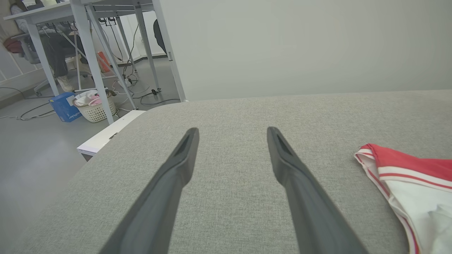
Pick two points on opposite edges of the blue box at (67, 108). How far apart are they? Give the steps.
True span ≈ 23.1 cm
Endpoints: (60, 94), (73, 120)
Span in the image = √((73 - 60)² + (120 - 94)²) = 29 px
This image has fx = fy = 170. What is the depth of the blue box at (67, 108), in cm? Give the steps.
Distance from the camera = focal length · true span / span in the image = 170 · 23.1 / 29 = 135.4 cm
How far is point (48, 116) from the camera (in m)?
1.71
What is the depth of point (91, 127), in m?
1.32
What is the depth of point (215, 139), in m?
0.32
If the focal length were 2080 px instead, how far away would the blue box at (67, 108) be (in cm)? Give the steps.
Distance from the camera = focal length · true span / span in the image = 2080 · 23.1 / 29 = 1656.8 cm
